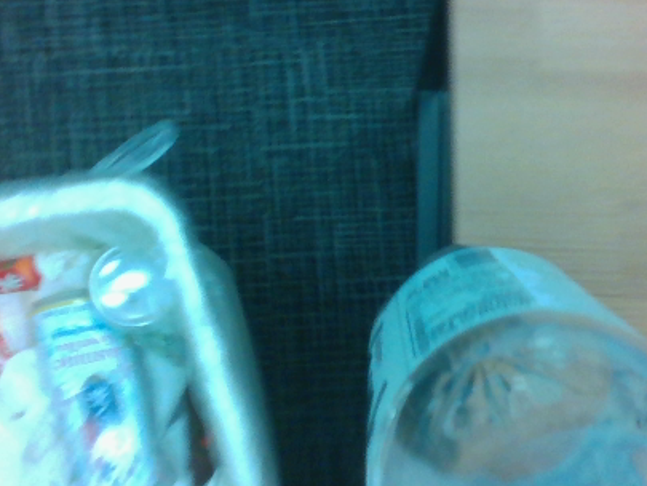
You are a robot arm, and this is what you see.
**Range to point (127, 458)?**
Roughly 0.587 m.

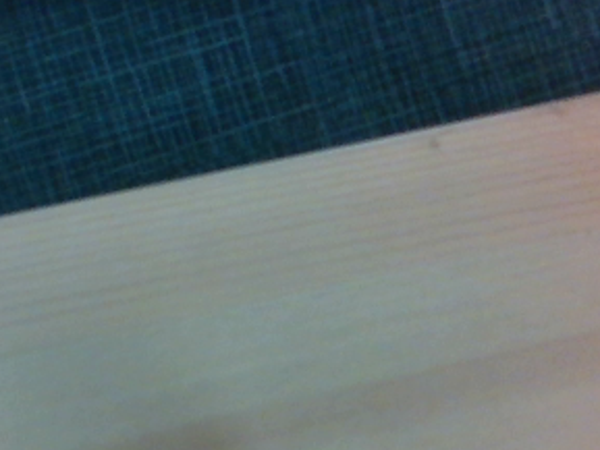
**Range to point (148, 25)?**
Roughly 0.839 m.

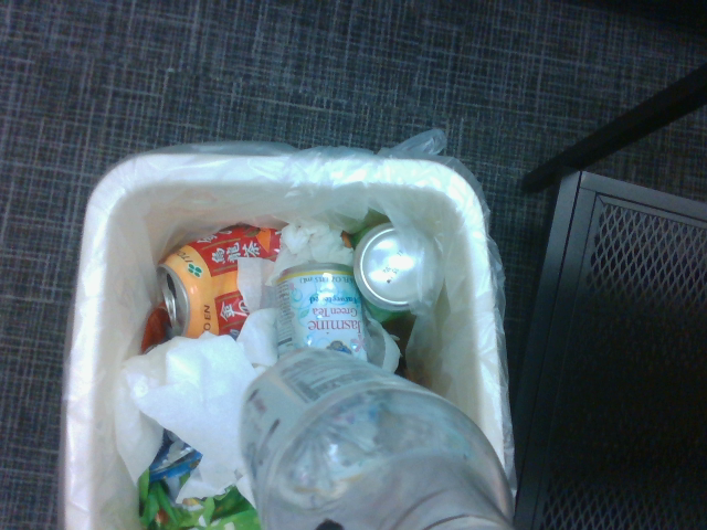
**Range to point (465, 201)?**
Roughly 0.395 m.

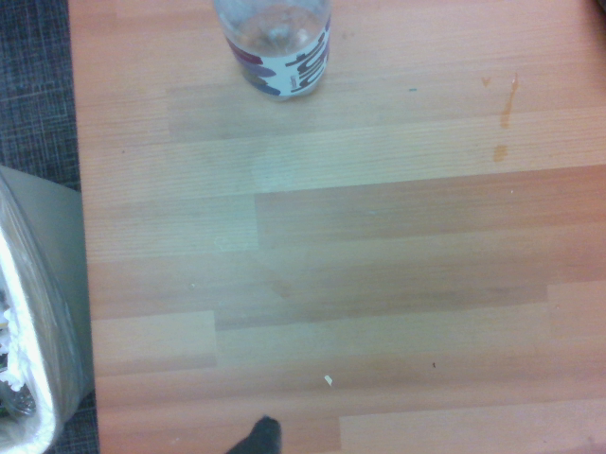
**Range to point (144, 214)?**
Roughly 0.440 m.

